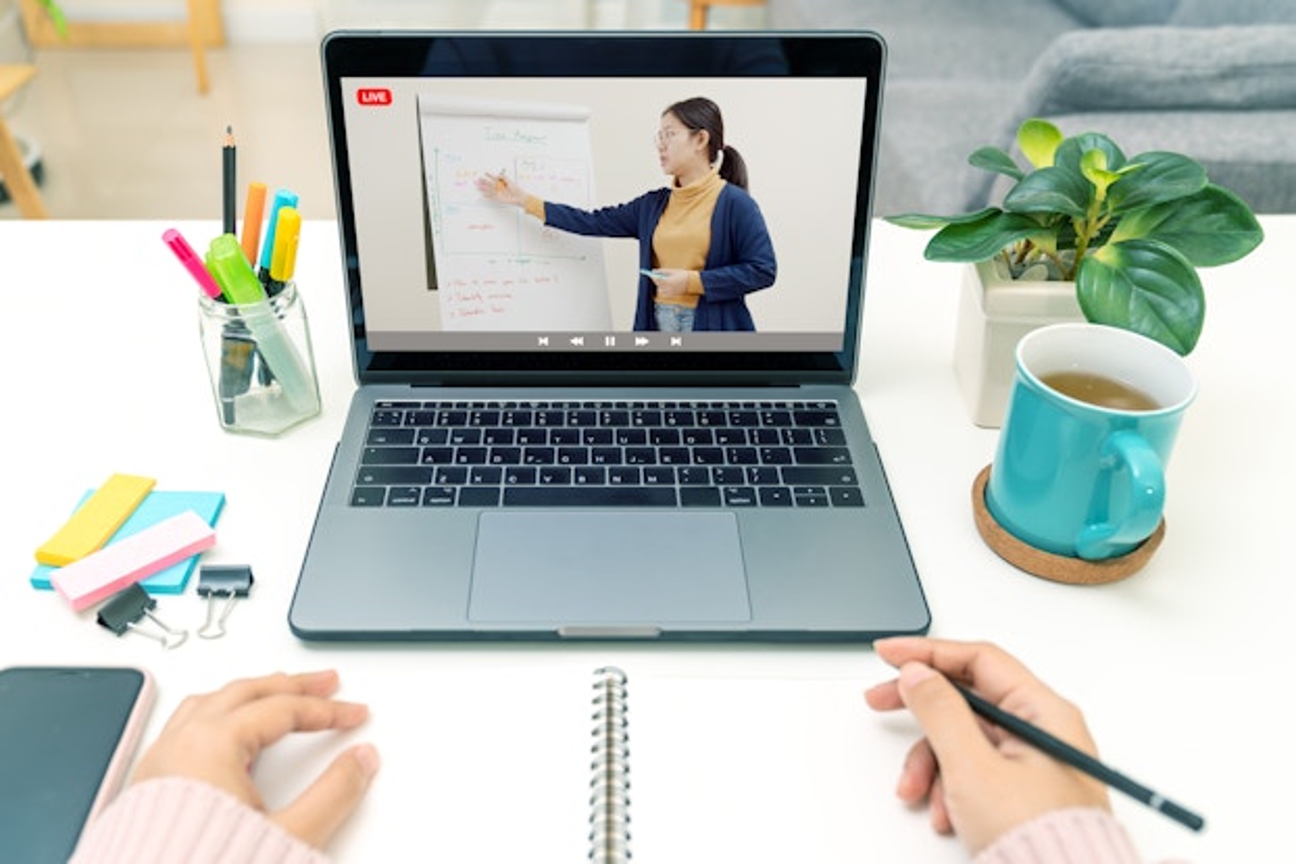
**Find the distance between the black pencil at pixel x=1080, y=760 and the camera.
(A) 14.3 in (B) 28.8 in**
(B) 28.8 in

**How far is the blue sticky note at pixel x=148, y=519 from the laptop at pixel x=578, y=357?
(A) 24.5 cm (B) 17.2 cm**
(A) 24.5 cm

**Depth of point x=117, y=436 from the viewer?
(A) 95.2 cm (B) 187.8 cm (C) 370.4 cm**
(A) 95.2 cm

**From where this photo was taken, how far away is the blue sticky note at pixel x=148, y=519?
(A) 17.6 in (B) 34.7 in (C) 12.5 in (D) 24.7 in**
(B) 34.7 in

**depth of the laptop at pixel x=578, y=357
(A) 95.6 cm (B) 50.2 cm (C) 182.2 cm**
(A) 95.6 cm

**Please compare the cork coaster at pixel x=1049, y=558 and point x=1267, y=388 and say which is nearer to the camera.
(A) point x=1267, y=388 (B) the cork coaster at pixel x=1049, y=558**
(B) the cork coaster at pixel x=1049, y=558

